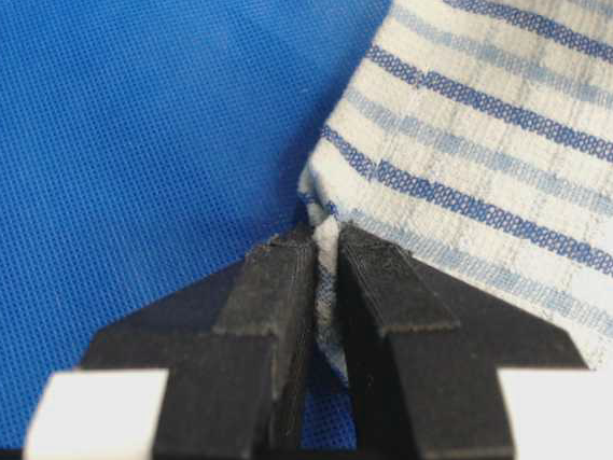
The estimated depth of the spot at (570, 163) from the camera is 16.2 centimeters.
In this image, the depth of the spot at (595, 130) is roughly 16.4 centimeters.
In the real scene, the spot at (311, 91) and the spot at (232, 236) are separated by 4.0 centimeters, point to point.
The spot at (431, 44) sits 17.2 centimeters from the camera.
